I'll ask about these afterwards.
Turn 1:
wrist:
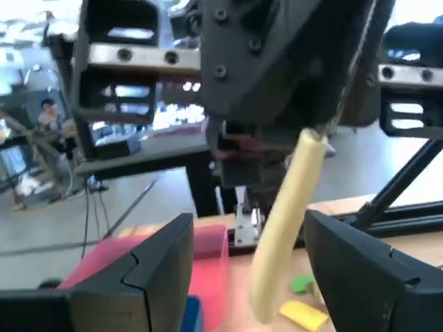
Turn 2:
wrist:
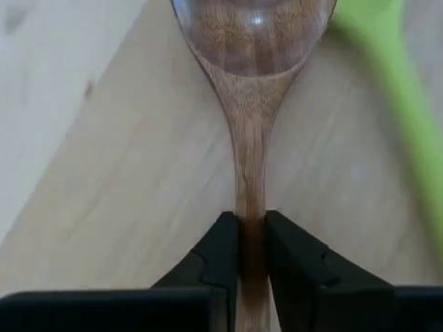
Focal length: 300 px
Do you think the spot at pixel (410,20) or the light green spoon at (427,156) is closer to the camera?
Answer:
the light green spoon at (427,156)
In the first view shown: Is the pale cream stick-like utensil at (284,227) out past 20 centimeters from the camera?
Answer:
no
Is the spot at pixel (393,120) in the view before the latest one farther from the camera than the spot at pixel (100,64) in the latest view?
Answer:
yes
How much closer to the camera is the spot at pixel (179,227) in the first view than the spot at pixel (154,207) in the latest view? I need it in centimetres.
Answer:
3 centimeters
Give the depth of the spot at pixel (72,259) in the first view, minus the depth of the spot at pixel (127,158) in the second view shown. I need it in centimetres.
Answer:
232 centimeters
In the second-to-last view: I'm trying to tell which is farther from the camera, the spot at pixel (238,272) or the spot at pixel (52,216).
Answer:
the spot at pixel (52,216)
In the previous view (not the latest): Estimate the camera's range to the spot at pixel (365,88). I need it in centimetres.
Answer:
13 centimeters
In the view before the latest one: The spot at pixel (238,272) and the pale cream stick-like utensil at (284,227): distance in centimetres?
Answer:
44 centimeters
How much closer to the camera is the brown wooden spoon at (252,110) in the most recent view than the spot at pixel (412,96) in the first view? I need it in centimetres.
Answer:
6 centimeters
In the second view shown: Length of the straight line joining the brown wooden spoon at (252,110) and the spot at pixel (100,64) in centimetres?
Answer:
8 centimeters
